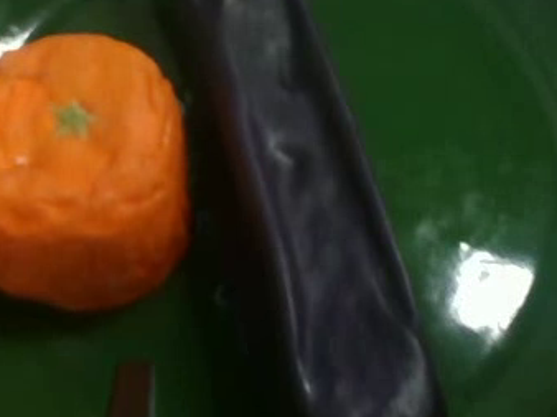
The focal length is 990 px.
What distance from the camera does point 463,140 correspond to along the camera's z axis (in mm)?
270

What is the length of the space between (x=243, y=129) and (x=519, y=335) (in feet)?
0.287

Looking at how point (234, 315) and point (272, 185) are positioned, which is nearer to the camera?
point (272, 185)

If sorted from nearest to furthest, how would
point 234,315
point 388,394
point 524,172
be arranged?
point 388,394
point 234,315
point 524,172

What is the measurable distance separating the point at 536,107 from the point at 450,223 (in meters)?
0.041

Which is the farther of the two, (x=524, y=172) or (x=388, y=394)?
(x=524, y=172)

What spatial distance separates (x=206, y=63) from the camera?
23.0 centimetres

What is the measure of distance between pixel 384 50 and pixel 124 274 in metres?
0.104

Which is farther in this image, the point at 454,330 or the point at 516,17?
the point at 516,17

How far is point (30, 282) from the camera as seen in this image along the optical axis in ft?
0.716

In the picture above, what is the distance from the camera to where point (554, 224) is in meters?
0.261

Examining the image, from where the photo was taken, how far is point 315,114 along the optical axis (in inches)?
8.67

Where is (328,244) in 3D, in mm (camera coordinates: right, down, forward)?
(10, 8, 208)

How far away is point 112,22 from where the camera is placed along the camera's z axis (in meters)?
0.275

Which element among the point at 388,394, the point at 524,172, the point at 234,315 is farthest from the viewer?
the point at 524,172

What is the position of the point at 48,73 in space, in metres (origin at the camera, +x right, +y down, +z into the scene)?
(-0.051, -0.030, 0.217)

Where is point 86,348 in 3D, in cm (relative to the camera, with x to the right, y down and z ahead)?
(-4.7, 3.4, 24.0)

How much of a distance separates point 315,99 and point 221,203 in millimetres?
35

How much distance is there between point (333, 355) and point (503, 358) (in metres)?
0.063

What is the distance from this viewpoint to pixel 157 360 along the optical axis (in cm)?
24.1

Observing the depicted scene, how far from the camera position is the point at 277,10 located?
0.755 ft

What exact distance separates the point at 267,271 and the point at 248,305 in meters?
0.017

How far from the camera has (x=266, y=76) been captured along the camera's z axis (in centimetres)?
22.3
